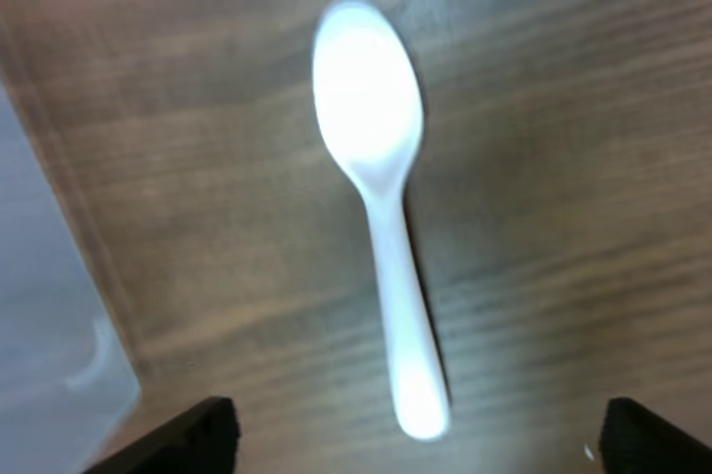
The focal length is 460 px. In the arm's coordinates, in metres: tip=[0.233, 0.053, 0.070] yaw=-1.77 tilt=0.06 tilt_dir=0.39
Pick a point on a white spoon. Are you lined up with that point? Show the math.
White spoon: at (364, 79)
Going straight down, the gripper lands at: (420, 270)
Gap right in the picture ~ -0.017 m
Gap up in the picture ~ 0.065 m
Picture right, in the arm's axes = (cos(yaw), sin(yaw)) = (cos(-1.77), sin(-1.77)) = (-0.198, -0.980)
Picture up, in the arm's axes = (-sin(yaw), cos(yaw)) = (0.980, -0.198)
Move = gap right * picture right + gap up * picture up = -0.017 * (-0.198, -0.980) + 0.065 * (0.980, -0.198) = (0.067, 0.004) m
Goal = tip + move = (0.233, 0.053) + (0.067, 0.004) = (0.300, 0.057) m
Length of the move = sqrt(0.067**2 + 0.004**2) = 0.067 m
Lined up (within 0.02 m)? 0.067 >= 0.02, so no
